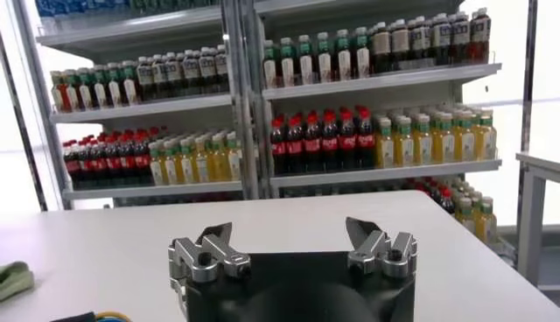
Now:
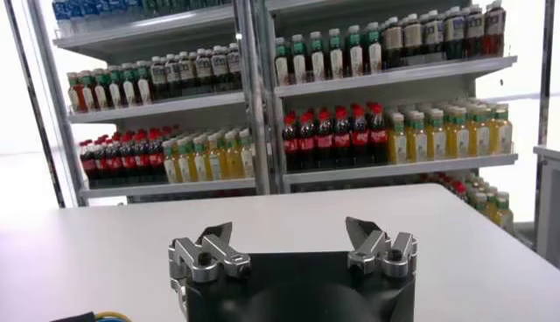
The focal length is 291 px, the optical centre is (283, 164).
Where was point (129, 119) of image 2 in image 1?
[116, 119]
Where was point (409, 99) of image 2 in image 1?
[396, 103]
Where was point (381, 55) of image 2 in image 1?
[369, 60]
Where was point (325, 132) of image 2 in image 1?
[312, 136]
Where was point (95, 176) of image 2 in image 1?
[79, 177]
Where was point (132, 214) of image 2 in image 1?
[112, 219]
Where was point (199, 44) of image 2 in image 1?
[187, 45]
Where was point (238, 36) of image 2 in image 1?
[225, 38]
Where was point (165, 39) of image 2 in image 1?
[152, 39]
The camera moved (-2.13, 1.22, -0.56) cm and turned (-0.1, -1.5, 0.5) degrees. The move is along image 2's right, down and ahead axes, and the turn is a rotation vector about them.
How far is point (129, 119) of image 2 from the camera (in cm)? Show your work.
In image 1: (116, 119)
Lens distortion: small
Corrected for the turn = (116, 119) rotated by (0.1, 1.5, -0.5) degrees = (126, 121)
Parallax in x = 126 - 129 = -3 px, too small to triangulate
Depth by eye ≈ 164.8 cm
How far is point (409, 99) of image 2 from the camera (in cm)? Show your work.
In image 1: (396, 103)
Lens distortion: small
Corrected for the turn = (396, 103) rotated by (0.1, 1.5, -0.5) degrees = (404, 101)
Parallax in x = 404 - 409 = -5 px, too small to triangulate
Depth by eye ≈ 141.4 cm
